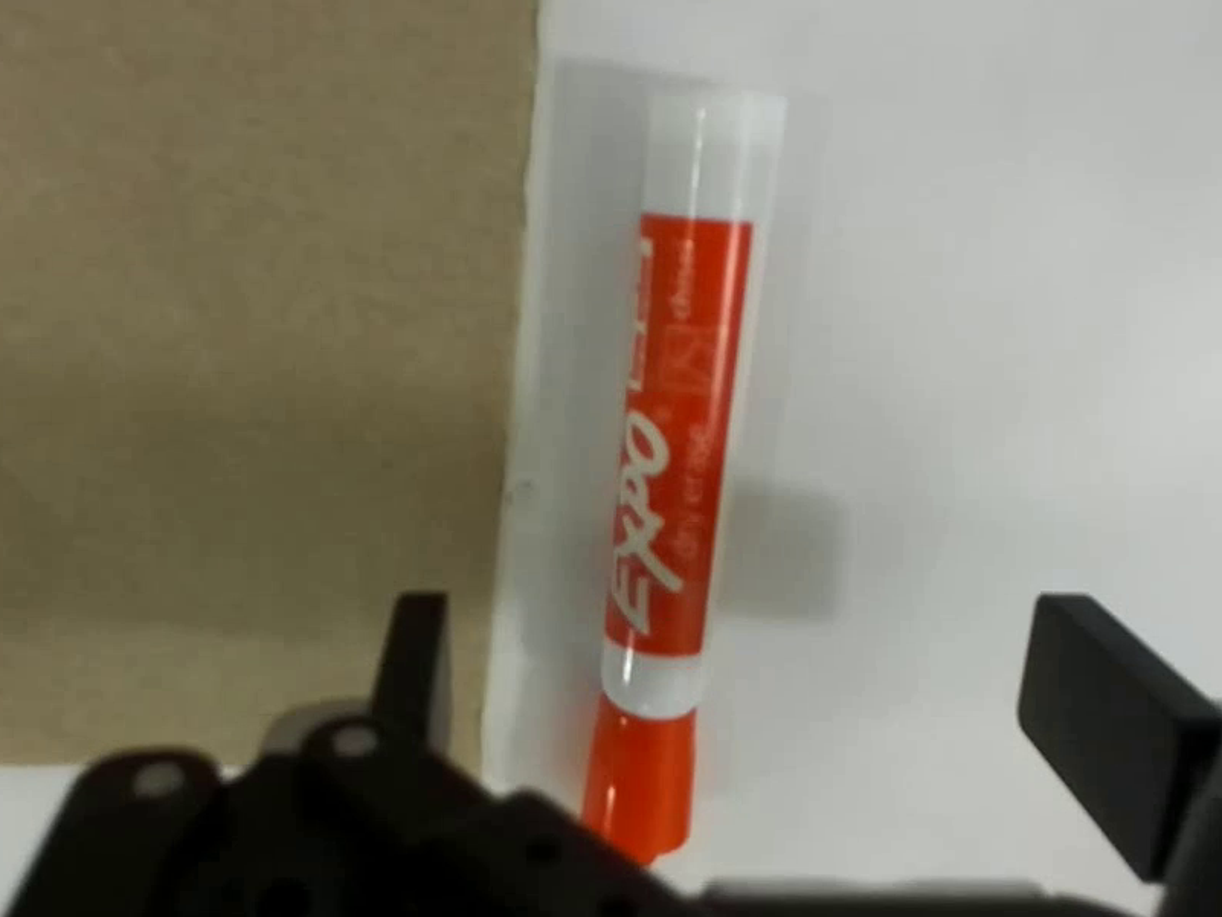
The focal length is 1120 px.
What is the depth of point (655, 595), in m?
0.162
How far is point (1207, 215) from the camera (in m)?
0.168
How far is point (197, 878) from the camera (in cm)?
10.5
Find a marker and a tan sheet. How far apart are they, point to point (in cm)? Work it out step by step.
Marker: at (716, 124), depth ≈ 14.8 cm
Tan sheet: at (145, 170), depth ≈ 15.8 cm
Gap in the image plane ≈ 7.9 cm
Depth gap = 15.8 − 14.8 = 1.0 cm
Straight-line distance = √(gap in the image plane² + depth gap²) = √(7.9² + 1.0²) = 8.0 cm
